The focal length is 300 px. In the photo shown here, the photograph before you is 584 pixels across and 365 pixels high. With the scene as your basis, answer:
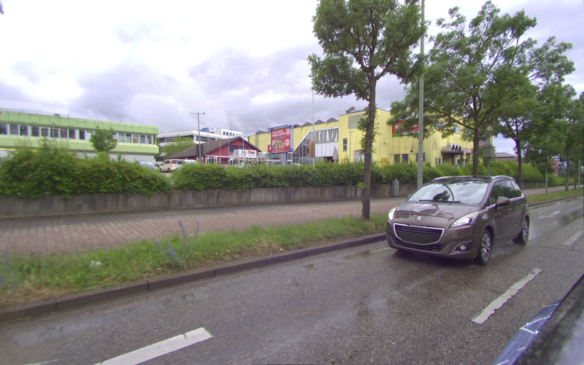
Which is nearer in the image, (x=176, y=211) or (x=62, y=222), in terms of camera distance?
(x=62, y=222)

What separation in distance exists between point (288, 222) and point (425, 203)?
10.9 ft

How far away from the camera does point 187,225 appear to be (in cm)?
800

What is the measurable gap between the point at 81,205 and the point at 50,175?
45.1 inches

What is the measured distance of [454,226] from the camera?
5252mm

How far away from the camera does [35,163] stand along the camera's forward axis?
8.46m

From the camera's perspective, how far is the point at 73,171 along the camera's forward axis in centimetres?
901

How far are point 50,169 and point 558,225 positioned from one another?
1575 centimetres

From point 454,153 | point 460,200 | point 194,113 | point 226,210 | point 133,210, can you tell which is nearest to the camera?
point 460,200

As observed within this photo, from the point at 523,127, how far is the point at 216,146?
52.3 m

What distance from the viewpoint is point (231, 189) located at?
41.0ft

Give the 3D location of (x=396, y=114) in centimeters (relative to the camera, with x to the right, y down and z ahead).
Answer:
(482, -276, 1338)

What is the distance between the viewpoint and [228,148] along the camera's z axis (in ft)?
178

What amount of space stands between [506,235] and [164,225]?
307 inches

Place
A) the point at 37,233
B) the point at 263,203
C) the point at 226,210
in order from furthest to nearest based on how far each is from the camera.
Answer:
the point at 263,203 → the point at 226,210 → the point at 37,233

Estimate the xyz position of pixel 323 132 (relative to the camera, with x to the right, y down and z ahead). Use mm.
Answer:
(6689, -8562, 57202)

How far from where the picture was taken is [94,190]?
9412 mm

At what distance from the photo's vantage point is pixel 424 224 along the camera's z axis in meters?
5.65

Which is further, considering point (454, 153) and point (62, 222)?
point (454, 153)

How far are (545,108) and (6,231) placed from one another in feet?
78.9

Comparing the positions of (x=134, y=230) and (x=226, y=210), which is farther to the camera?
(x=226, y=210)

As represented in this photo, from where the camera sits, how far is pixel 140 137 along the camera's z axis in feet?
172

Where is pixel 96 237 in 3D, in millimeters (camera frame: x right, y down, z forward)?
(-4084, 1189, 6437)
